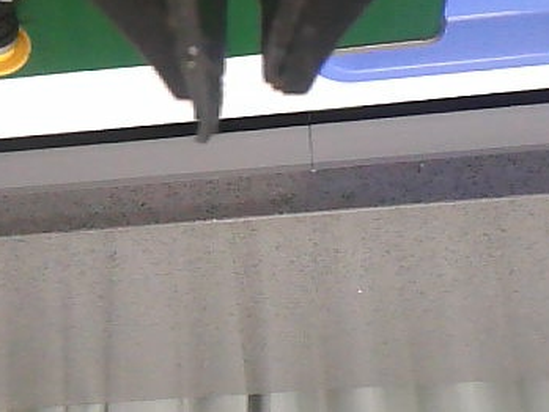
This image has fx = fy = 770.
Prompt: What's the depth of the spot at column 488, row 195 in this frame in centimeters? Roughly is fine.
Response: 58 cm

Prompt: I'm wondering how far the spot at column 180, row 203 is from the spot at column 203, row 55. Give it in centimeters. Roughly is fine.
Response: 50 cm

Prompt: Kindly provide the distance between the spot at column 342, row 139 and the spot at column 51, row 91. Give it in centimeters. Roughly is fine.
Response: 23 cm

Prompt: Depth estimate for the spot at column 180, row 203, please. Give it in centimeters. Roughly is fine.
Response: 60 cm

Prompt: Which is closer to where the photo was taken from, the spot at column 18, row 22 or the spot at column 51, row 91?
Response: the spot at column 18, row 22

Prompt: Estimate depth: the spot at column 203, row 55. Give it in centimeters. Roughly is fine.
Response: 10 cm

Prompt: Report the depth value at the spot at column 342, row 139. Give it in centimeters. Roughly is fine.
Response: 62 cm

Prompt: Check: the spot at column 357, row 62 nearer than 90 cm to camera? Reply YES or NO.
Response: YES

